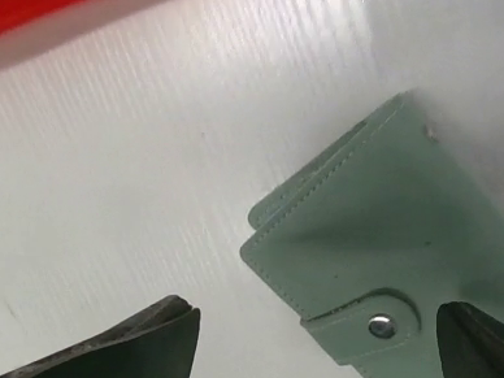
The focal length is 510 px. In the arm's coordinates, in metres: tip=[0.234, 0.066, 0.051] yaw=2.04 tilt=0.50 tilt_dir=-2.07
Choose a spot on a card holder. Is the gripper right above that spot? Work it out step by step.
Card holder: at (381, 234)
Spot straight below the gripper: (333, 275)
Offset right in the image ≈ 0.015 m
Offset up in the image ≈ 0.016 m
Image right, in the arm's axes = (cos(yaw), sin(yaw)) = (cos(2.04), sin(2.04)) = (-0.452, 0.892)
Image up, in the arm's axes = (-sin(yaw), cos(yaw)) = (-0.892, -0.452)
Move = offset right × image right + offset up × image up = 0.015 × (-0.452, 0.892) + 0.016 × (-0.892, -0.452) = (-0.021, 0.006) m
Goal = tip + move = (0.234, 0.066) + (-0.021, 0.006) = (0.213, 0.072) m
Distance to move = √((-0.021)² + 0.006²) = 0.022 m
Lined up (within 0.02 m)? 0.022 ≥ 0.02, so no
